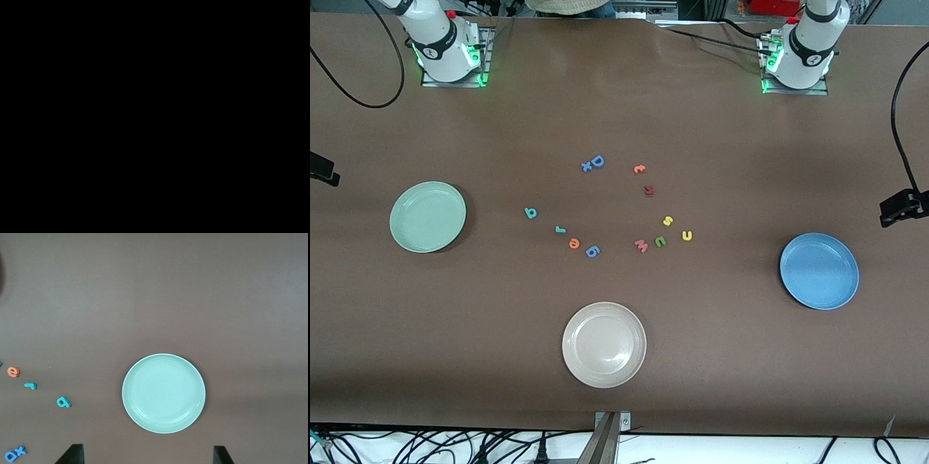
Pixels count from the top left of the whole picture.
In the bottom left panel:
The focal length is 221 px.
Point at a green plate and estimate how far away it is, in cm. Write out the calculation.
Pixel: (164, 393)
Endpoints: (122, 393), (205, 393)
Apparent span = 205 - 122 = 83 px
True span ~ 19.9 cm
Depth = focal length * true span / apparent span = 221 * 19.9 / 83 = 53.0 cm
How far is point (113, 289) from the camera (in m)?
0.505
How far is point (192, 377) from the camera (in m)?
0.524
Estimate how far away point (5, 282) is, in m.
0.517
